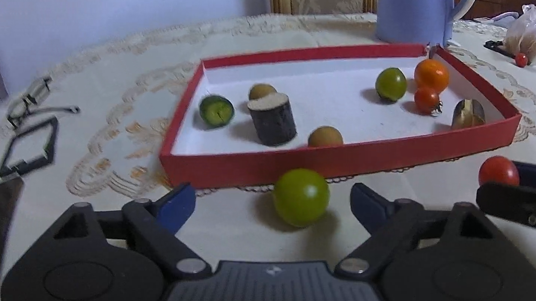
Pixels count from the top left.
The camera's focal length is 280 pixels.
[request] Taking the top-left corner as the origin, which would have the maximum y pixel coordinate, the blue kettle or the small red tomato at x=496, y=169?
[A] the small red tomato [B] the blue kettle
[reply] A
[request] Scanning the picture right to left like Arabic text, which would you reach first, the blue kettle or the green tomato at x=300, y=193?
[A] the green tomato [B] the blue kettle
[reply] B
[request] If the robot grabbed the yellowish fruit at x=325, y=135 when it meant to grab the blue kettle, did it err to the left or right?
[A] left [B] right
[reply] A
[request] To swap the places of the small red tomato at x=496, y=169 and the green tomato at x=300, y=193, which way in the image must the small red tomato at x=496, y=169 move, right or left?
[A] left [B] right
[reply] A
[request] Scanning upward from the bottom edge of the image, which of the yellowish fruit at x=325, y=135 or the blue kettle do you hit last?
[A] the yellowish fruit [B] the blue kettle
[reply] B
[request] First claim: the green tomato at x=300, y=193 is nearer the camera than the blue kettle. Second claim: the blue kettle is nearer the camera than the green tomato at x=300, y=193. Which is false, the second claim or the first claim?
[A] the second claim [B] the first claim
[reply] A
